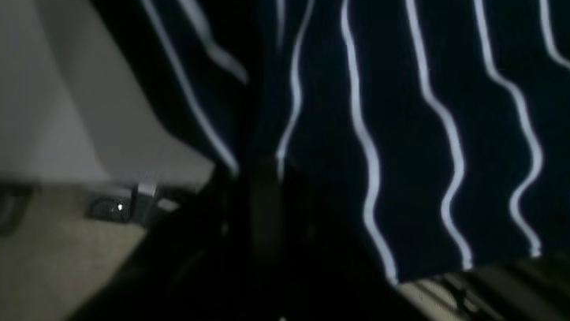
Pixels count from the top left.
I'm wondering how far the floor at pixel <41, 266> is from the spot at pixel <47, 22>. Use inches.

Straight line: 34.5 inches.

Depth to the floor at pixel <41, 266>, please. Use inches.

Its depth is about 33.5 inches.

What's the depth of the spot at pixel <50, 175> in this frame (inches)?

Its depth is about 6.1 inches.

Depth ordering question: the spot at pixel <523, 66> in front of the spot at pixel <110, 244> relative to the camera?

yes

What's the depth of the spot at pixel <172, 16> in this frame (inches)?

About 5.5 inches.

Which is closer to where the photo was taken from, the spot at pixel <44, 277> or the spot at pixel <310, 69>?

Closer: the spot at pixel <310, 69>

I'm checking: the spot at pixel <47, 22> further than 11 inches from the camera?

no

